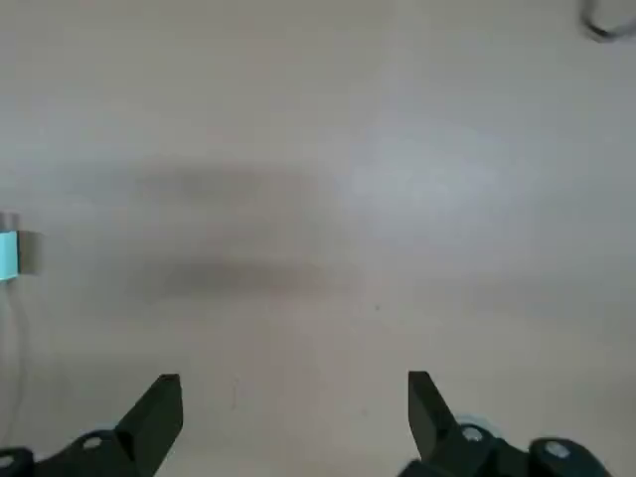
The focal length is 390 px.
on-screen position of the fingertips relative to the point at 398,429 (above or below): Above.
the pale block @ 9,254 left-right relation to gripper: Left.
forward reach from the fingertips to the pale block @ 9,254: 18.8cm.
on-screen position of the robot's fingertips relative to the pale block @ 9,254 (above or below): Below.
